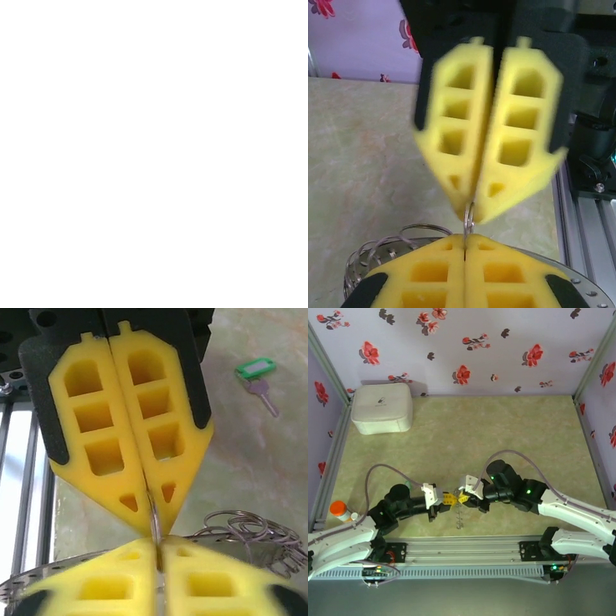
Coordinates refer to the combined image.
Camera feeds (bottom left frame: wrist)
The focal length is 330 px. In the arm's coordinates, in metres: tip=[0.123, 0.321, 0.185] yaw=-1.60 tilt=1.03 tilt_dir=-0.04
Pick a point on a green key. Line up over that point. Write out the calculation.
Green key: at (255, 369)
Where the gripper would land: (157, 610)
Offset right in the image ≈ 0.109 m
Offset up in the image ≈ 0.224 m
Image right, in the arm's axes = (cos(yaw), sin(yaw)) = (cos(-1.60), sin(-1.60)) = (-0.029, -1.000)
Image up, in the arm's axes = (-sin(yaw), cos(yaw)) = (1.000, -0.029)
Move = offset right × image right + offset up × image up = 0.109 × (-0.029, -1.000) + 0.224 × (1.000, -0.029) = (0.221, -0.115) m
Target = tip + move = (0.123, 0.321) + (0.221, -0.115) = (0.344, 0.206) m
Length of the move = √(0.221² + (-0.115)²) = 0.249 m
Lined up before the move (within 0.02 m)? 0.249 ≥ 0.02, so no
